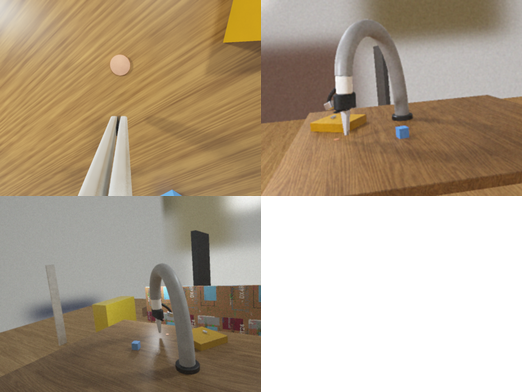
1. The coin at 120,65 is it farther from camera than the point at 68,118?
no
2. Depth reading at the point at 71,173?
169 mm
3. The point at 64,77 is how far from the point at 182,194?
247 mm
